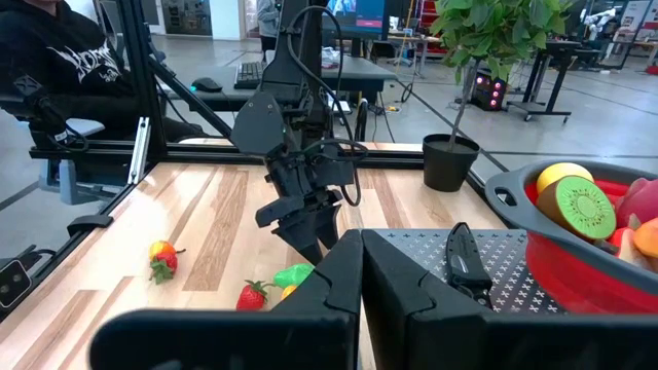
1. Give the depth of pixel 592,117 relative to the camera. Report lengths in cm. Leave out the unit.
455.1
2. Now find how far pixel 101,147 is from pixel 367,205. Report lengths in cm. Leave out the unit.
64.8
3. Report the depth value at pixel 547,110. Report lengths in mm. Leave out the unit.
4420
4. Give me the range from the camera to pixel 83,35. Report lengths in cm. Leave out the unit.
126.4
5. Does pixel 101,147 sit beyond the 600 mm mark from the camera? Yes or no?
Yes
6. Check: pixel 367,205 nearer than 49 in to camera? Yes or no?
Yes
